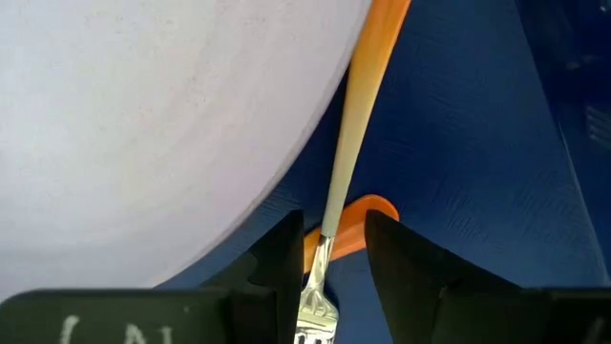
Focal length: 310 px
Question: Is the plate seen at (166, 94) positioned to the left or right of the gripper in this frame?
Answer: left

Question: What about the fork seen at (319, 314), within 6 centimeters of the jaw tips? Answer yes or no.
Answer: Yes

